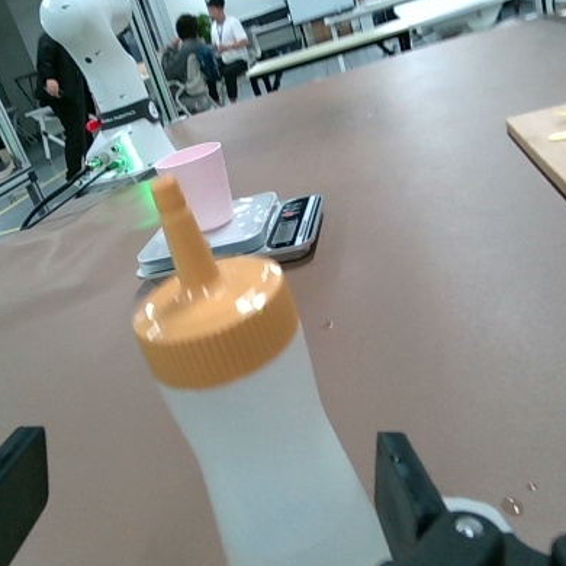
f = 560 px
gripper axis vs the pink cup at column 199, row 169: inside 40 mm? Yes or no? -> No.
how far do the fingers have to go forward to get to the pink cup at column 199, row 169
Answer in a sentence. -> Projected onto the approach axis, the distance from the fingertips to the pink cup at column 199, row 169 comes to 435 mm.
